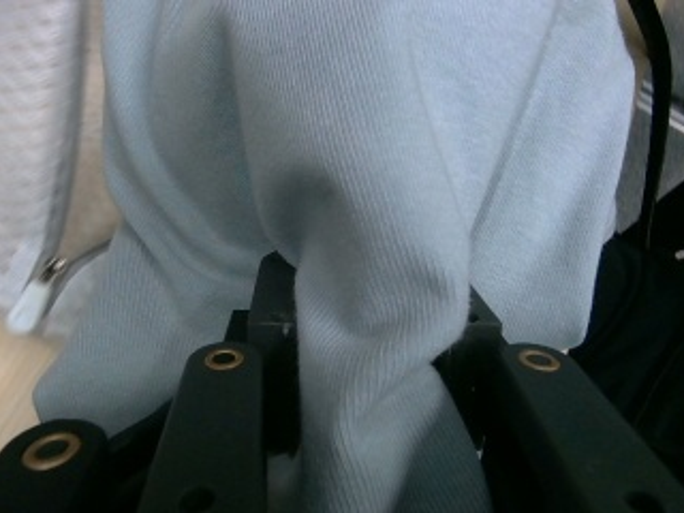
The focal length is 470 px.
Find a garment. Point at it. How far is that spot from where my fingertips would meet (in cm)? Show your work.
Where the fingertips would meet: pixel (351, 287), depth ≈ 11.4 cm
Garment: pixel (383, 137), depth ≈ 7.5 cm
Ahead = object depth − fingertip depth = 7.5 − 11.4 = -3.9 cm
Right of the fingertips ≈ 0.2 cm
Down from the fingertips ≈ -2.7 cm
Straight-line distance = √(ahead² + right² + down²) = √((-3.9)² + 0.2² + (-2.7)²) = 4.7 cm
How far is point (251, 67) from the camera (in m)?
0.083
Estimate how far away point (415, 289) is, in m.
0.072
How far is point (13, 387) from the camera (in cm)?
18.2
